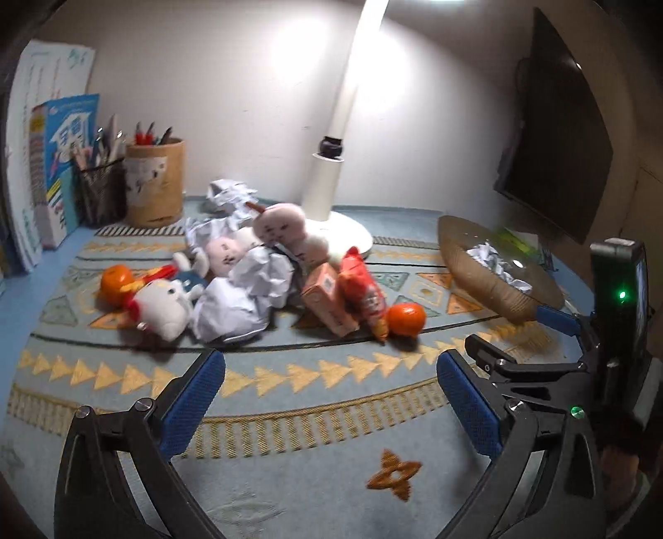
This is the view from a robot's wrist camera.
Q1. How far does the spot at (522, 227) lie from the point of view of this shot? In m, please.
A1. 0.686 meters

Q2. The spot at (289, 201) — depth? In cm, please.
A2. 43.6 centimeters

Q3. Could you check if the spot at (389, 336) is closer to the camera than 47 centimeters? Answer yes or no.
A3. yes

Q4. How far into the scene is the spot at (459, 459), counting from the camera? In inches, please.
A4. 5.6 inches

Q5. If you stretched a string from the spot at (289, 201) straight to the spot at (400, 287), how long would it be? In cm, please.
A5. 24.7 centimeters

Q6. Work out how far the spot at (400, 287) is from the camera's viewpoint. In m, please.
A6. 0.323 meters

